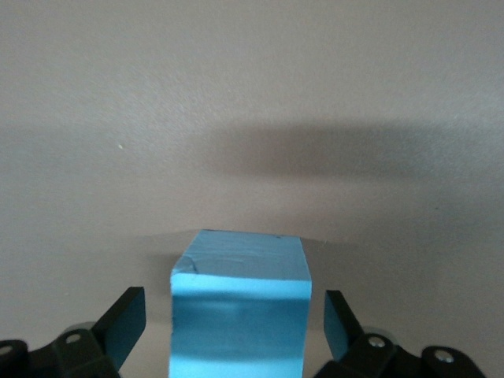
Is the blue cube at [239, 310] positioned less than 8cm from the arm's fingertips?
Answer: Yes
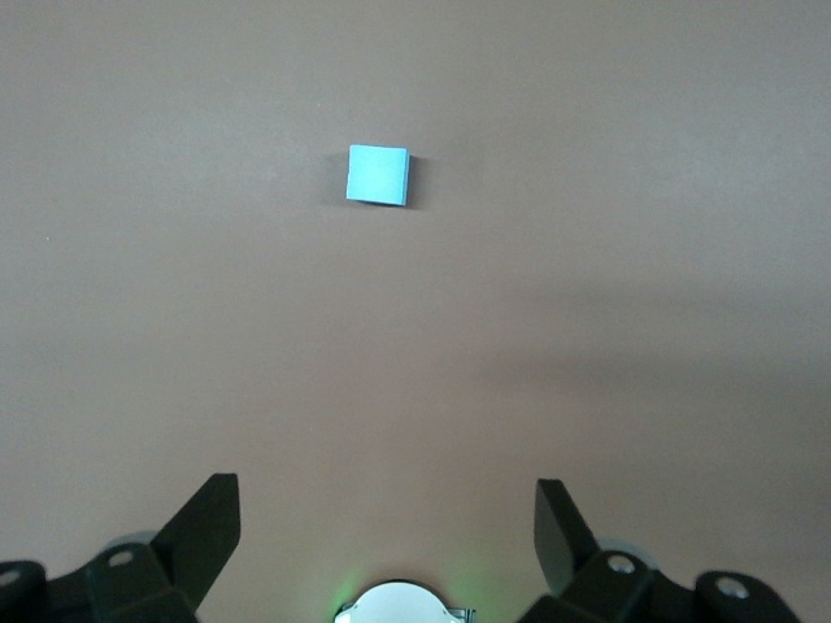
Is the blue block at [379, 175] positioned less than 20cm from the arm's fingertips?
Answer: No
